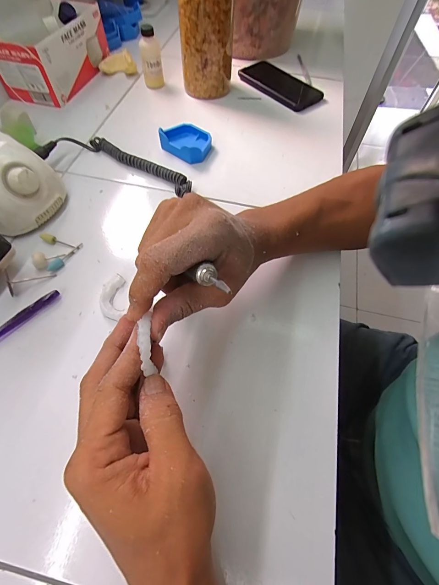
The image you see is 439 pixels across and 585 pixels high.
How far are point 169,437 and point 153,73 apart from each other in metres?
0.606

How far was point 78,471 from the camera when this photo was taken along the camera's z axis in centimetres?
15.4

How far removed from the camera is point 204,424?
0.254 m

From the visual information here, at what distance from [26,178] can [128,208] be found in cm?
11.6

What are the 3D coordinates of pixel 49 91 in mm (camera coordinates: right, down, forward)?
(-288, -340, 478)

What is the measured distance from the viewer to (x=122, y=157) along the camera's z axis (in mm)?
418

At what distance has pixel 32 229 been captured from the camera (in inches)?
13.74

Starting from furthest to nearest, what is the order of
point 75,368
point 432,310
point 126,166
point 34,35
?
point 432,310, point 34,35, point 126,166, point 75,368

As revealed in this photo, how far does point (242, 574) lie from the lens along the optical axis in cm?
20.7

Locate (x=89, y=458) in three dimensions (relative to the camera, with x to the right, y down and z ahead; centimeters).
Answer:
(-7.2, 9.2, 15.6)

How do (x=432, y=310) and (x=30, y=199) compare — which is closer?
(x=30, y=199)

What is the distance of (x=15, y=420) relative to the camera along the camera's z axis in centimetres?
25.3

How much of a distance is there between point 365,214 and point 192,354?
238 mm

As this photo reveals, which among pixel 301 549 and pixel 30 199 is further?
pixel 30 199

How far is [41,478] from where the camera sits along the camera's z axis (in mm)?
233

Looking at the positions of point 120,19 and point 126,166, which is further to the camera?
point 120,19

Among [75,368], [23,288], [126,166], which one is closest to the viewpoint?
[75,368]

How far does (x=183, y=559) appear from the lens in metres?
0.148

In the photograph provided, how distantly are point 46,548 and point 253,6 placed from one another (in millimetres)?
821

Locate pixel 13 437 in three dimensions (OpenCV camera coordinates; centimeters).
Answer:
(-18.0, 12.7, 24.7)

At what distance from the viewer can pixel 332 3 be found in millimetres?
790

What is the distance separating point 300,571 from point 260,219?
28.2 cm

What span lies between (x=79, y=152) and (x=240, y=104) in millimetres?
299
